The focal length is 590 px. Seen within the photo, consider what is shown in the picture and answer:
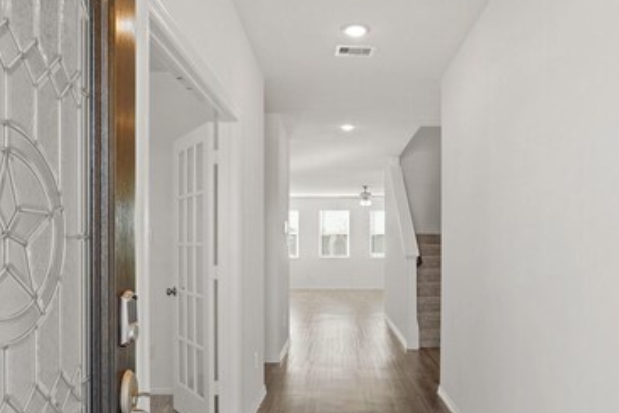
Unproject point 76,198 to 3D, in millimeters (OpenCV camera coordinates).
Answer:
(-394, -12, 1044)

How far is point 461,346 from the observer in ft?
12.6

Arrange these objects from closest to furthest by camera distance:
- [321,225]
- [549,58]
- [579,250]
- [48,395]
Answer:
[48,395] → [579,250] → [549,58] → [321,225]

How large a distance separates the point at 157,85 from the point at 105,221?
11.4 ft

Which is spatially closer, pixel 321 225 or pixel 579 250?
pixel 579 250

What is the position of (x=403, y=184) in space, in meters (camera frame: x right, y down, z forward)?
(1.30, -0.29, 8.08)

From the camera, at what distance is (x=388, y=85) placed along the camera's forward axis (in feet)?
16.0

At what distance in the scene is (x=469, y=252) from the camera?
143 inches

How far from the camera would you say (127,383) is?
108 cm

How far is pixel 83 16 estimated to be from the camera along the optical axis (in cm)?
107

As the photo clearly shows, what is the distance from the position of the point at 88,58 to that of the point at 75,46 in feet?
0.10

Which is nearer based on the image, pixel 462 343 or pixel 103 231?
pixel 103 231

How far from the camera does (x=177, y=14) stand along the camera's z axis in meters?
2.24

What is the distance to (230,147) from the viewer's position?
360cm

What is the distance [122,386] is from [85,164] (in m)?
0.40

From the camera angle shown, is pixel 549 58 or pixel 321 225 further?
pixel 321 225

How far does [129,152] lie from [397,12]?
262cm

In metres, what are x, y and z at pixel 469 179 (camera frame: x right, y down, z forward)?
(1.00, -0.16, 3.67)

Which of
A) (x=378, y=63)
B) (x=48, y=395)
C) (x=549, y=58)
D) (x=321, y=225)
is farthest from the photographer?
(x=321, y=225)

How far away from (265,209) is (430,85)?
1.96 m

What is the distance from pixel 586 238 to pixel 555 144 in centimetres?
46

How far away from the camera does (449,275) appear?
4.31 meters

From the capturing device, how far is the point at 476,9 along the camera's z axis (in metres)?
3.37
